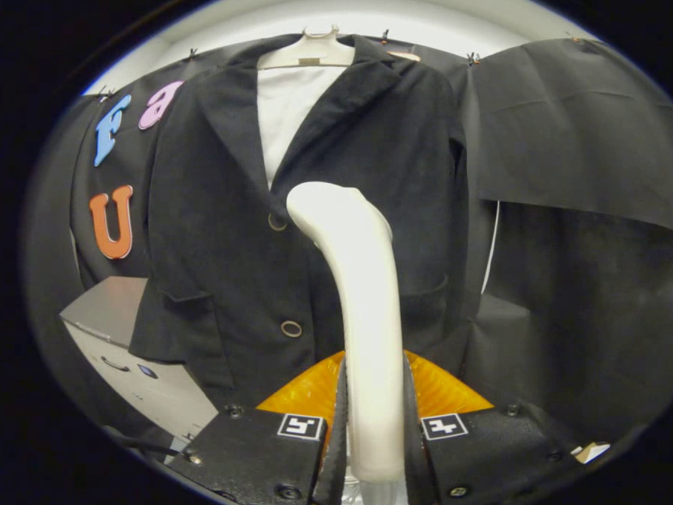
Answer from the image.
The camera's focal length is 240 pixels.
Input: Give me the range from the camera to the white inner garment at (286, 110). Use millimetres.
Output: 204
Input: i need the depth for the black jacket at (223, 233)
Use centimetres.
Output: 21.1
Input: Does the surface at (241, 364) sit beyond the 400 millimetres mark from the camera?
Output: nope
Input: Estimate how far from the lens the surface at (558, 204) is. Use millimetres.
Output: 373
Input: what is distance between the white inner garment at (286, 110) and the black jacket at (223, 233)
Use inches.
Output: 6.1
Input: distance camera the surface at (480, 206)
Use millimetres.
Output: 685
